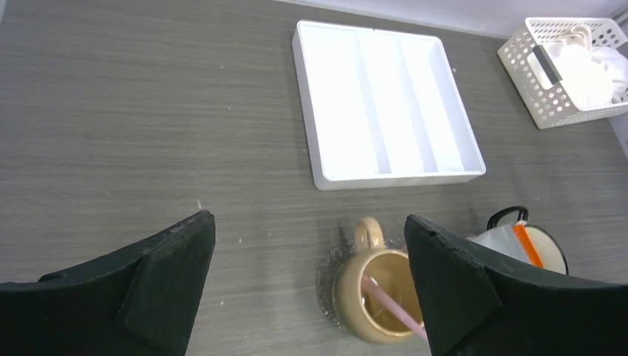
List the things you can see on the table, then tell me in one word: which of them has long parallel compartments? Tray
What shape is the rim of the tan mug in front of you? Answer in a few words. Round, like a circle
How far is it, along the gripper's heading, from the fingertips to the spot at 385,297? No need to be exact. 5 centimeters
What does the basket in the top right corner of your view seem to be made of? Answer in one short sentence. It seems to be made of plastic.
